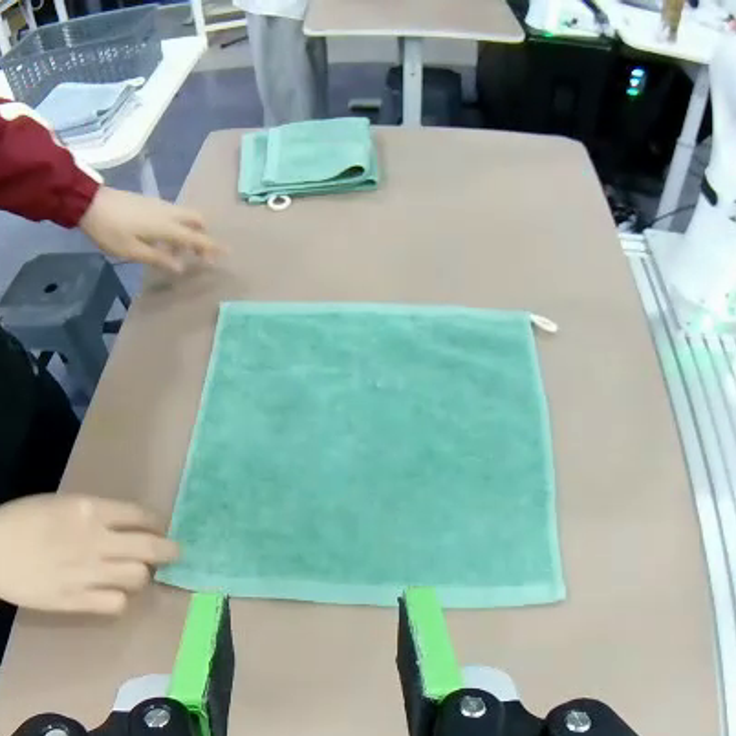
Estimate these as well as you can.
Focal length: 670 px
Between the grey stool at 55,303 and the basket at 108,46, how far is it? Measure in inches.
24.6

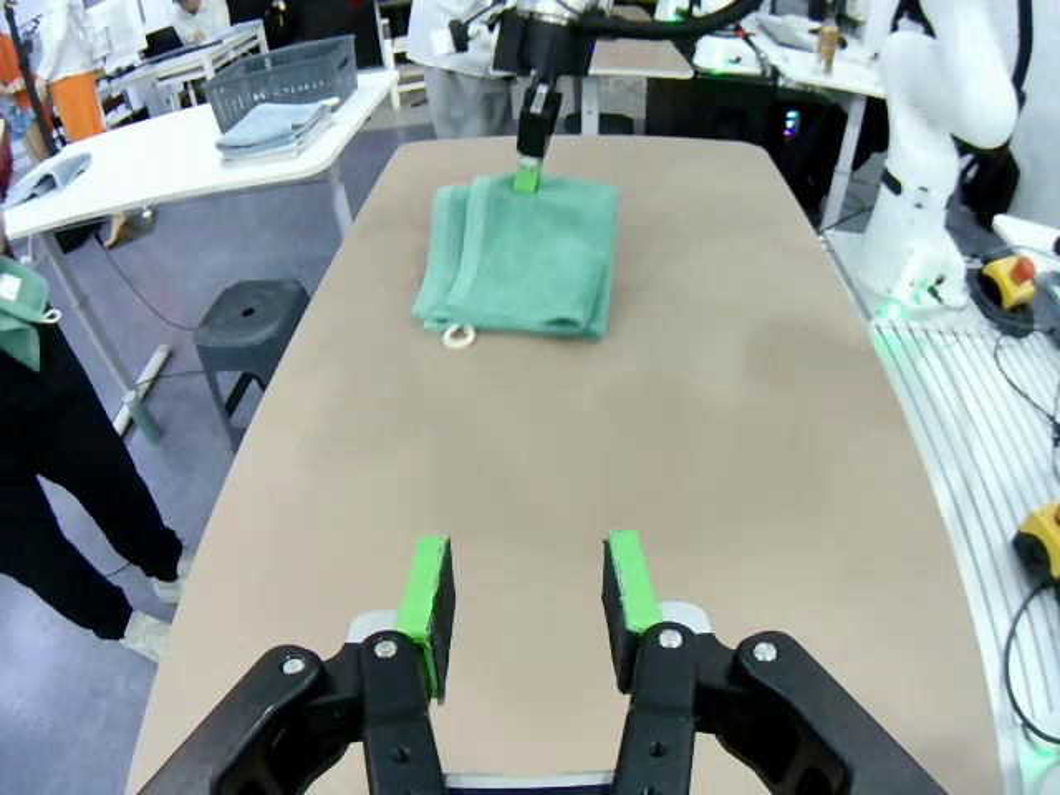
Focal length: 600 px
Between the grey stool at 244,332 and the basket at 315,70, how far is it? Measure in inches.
25.2

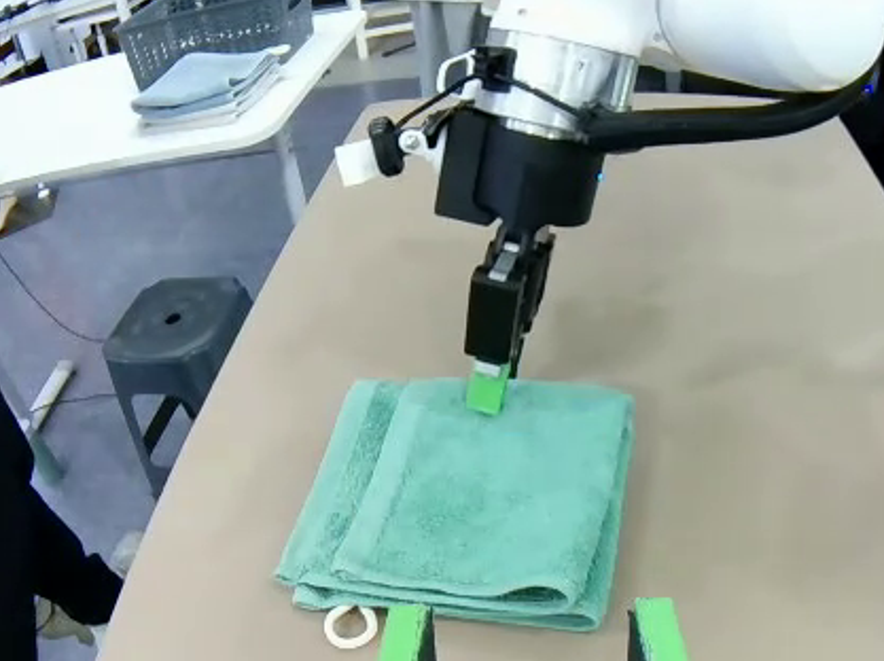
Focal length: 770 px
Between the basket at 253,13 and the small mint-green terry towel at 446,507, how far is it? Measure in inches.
38.5

